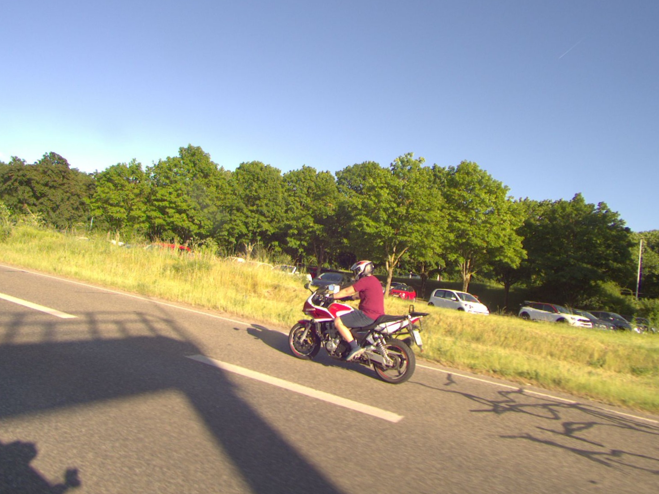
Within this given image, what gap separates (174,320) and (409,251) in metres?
28.8

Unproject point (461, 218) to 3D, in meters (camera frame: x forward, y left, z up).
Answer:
(36.29, -10.54, 2.16)

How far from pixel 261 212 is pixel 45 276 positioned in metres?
30.0

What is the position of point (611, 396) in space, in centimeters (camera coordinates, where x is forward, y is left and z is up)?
(738, -455, -234)

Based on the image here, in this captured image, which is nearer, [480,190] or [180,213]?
[480,190]

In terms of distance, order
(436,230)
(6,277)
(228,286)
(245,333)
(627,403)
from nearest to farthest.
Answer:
(627,403)
(245,333)
(6,277)
(228,286)
(436,230)

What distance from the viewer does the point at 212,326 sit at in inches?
355

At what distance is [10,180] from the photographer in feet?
201

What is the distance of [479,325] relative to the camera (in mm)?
12985

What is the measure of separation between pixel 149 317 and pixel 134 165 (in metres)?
47.8

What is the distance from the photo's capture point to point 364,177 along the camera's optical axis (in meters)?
58.1

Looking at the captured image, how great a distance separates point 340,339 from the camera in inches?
263

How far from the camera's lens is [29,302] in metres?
8.62

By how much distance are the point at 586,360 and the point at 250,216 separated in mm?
35933

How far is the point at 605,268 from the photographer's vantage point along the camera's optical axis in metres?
45.0

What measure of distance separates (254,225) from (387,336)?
3820 cm

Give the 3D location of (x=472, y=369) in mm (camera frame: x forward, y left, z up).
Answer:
(8247, -2628, -2174)

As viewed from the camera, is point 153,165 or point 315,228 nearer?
point 315,228

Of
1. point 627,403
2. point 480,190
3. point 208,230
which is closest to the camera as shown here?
point 627,403

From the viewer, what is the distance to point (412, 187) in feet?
110

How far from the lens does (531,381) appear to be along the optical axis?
25.9ft

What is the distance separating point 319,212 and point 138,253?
20783 millimetres

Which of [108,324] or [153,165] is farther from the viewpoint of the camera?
[153,165]
